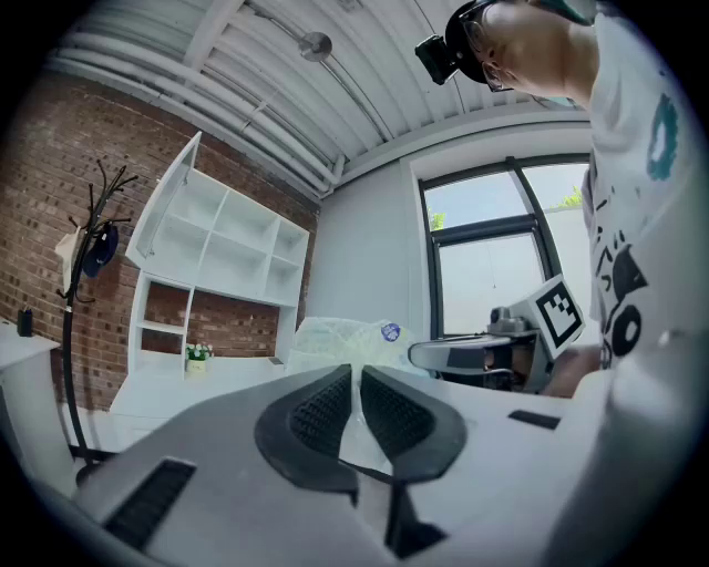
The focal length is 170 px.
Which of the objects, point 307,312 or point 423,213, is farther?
point 307,312

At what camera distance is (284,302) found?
1153 mm

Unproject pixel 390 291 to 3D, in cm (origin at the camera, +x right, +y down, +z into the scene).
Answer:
(26.3, 6.1, 118.8)

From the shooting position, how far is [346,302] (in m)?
1.384

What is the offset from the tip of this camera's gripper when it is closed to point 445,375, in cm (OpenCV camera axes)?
(9.0, 4.6, 4.2)

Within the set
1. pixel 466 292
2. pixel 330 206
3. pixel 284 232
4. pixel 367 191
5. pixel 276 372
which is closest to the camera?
pixel 276 372

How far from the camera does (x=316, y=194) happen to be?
1754mm

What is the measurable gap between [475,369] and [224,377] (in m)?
1.184

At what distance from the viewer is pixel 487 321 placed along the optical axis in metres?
1.008

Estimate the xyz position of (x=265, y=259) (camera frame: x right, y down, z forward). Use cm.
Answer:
(-62.0, -16.6, 108.3)

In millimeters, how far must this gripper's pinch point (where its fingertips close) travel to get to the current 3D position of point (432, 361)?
87

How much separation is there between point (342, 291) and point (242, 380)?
3.230 feet

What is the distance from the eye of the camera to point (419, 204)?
1.302m

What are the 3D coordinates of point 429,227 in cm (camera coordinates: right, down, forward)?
(67.3, -50.1, 138.3)

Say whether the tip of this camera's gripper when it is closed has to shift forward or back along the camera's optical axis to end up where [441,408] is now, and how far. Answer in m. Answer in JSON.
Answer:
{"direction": "back", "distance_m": 0.059}

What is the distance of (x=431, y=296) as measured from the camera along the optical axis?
1.215 metres

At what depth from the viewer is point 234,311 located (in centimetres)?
109.8

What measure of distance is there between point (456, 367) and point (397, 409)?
0.105 metres

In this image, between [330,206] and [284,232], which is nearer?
[284,232]

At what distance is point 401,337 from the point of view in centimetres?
17.0

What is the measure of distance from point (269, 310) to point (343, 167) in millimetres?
1750

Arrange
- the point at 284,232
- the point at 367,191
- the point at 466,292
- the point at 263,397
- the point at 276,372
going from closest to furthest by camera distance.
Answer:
the point at 263,397 → the point at 276,372 → the point at 466,292 → the point at 284,232 → the point at 367,191

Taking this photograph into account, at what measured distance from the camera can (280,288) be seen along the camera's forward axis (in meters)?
1.387

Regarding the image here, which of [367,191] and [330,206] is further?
[330,206]

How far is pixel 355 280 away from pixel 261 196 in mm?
1179

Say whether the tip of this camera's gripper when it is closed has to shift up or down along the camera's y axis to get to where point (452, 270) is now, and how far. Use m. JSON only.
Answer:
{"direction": "up", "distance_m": 0.157}

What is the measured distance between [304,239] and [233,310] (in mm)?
815
